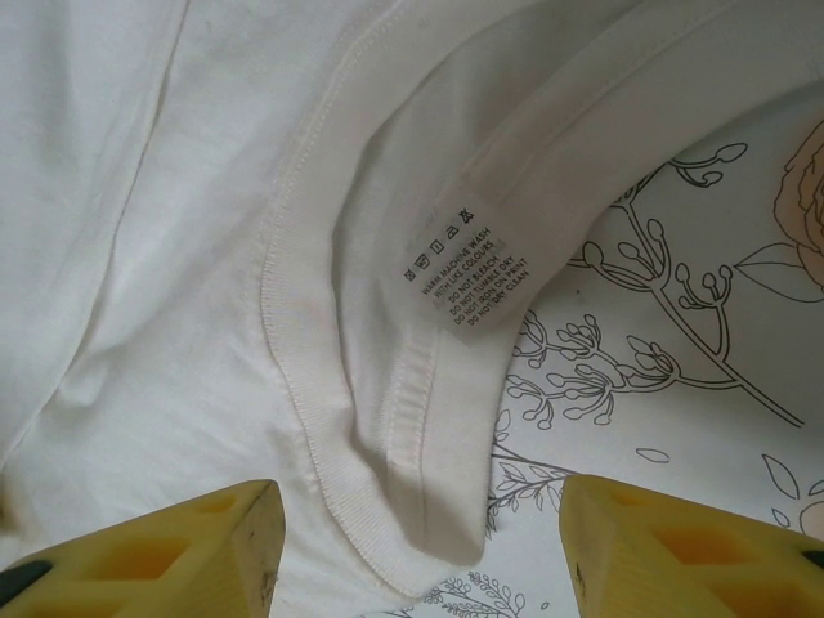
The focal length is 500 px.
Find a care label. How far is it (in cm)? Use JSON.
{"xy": [465, 267], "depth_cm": 11.3}
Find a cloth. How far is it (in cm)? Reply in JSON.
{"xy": [224, 168], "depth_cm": 15.6}
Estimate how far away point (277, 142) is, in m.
0.15
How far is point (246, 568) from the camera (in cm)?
7.6
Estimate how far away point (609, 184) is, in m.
0.11
